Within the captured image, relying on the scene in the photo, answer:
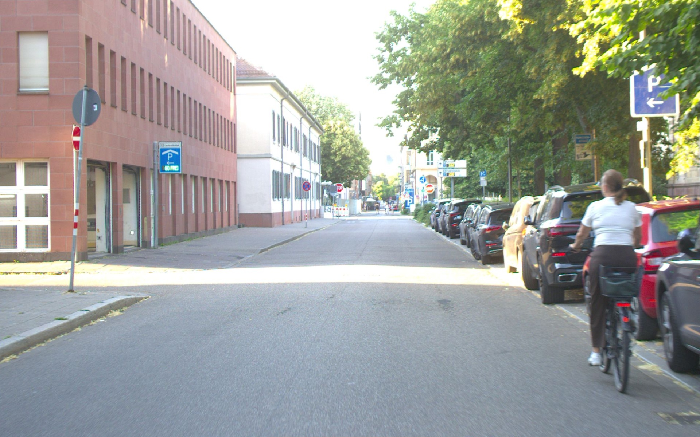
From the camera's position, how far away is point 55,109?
29.8m

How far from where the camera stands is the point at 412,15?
4883cm

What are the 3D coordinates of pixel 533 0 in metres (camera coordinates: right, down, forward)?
(4.39, -5.01, 29.45)

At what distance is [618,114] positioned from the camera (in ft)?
102

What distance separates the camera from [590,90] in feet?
105

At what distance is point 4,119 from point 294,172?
4992 cm

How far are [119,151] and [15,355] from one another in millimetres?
20354

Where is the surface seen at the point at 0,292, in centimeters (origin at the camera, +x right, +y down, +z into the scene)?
(-559, 125, 2010)

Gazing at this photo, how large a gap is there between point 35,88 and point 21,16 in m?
1.71

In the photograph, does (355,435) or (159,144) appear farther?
(159,144)

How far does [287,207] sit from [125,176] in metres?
38.8

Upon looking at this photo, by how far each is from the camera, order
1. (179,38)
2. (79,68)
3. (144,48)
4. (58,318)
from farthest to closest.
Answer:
(179,38) > (144,48) > (79,68) > (58,318)

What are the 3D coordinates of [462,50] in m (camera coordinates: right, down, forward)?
(2.94, -4.14, 31.87)

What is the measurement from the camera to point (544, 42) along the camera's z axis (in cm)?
3328

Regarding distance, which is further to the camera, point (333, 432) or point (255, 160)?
point (255, 160)

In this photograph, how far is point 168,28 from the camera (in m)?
41.4

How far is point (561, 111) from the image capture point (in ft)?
117

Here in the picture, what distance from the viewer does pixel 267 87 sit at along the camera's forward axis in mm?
70531

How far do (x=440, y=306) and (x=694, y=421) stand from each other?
939 centimetres

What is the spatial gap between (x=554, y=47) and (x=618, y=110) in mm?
4128

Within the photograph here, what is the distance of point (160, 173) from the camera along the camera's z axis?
4080 cm

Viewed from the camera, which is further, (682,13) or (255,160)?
(255,160)

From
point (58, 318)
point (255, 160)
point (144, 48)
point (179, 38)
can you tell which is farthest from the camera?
point (255, 160)
